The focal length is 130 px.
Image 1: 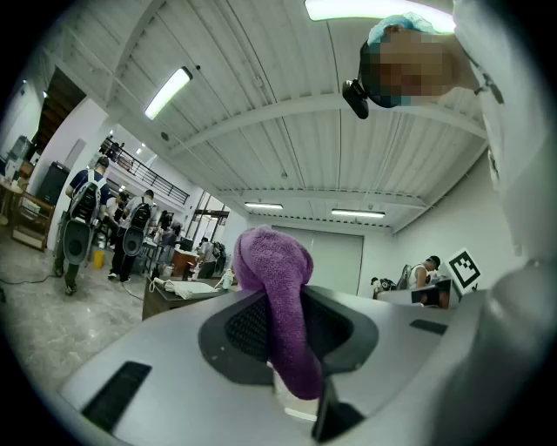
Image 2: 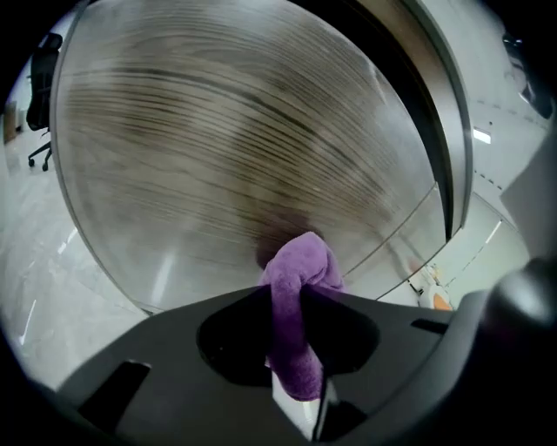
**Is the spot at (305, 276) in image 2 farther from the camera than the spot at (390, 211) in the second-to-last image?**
no

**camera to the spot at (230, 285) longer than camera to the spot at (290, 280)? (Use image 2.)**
yes

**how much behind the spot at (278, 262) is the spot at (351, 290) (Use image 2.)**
11 cm

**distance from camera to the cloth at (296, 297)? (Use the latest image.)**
9 cm

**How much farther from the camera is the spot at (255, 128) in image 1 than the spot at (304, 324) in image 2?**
162 cm

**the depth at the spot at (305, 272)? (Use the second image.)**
9 cm

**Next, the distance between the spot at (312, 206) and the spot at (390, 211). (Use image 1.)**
215 cm

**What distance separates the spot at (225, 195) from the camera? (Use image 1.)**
393 cm

